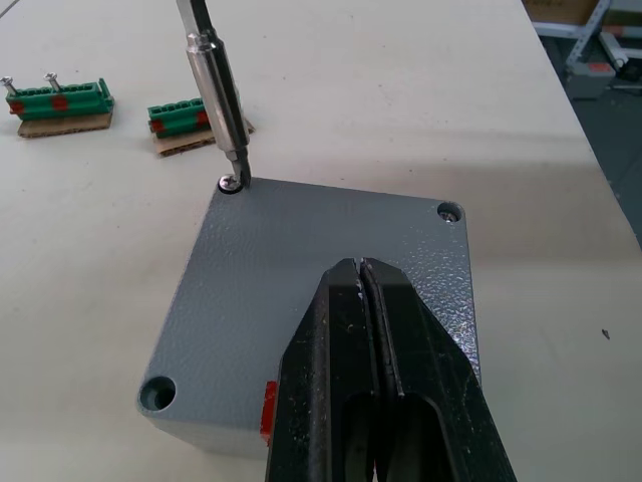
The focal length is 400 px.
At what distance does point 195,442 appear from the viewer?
0.110 meters

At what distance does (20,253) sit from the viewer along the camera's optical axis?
16.4 centimetres

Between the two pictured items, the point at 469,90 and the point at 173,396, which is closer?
the point at 173,396

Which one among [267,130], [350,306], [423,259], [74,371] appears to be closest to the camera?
[350,306]

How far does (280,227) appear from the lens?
108 mm

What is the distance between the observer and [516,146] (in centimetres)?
22.5

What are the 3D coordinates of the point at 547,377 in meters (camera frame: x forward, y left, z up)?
(0.147, -0.084, -0.051)

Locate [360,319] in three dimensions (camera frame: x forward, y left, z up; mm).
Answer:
(73, -7, -15)

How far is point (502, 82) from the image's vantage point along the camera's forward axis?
26.2cm

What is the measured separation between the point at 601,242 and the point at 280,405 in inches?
7.55

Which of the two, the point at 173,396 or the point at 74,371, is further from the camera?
the point at 74,371

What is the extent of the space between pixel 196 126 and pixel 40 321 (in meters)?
0.115

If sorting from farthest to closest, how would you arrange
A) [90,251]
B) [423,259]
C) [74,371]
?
[90,251] > [74,371] > [423,259]

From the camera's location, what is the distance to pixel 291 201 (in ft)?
0.375

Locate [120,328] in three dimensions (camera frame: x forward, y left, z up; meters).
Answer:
(0.146, 0.076, -0.033)

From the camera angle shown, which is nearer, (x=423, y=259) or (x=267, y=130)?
(x=423, y=259)

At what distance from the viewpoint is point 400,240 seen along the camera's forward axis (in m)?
0.110

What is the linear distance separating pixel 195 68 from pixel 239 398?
78mm

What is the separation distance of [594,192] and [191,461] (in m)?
0.227

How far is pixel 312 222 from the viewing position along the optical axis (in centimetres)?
11.1

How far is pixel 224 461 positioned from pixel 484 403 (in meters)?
0.095

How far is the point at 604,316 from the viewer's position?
164 millimetres

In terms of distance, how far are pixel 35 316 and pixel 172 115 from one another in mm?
110
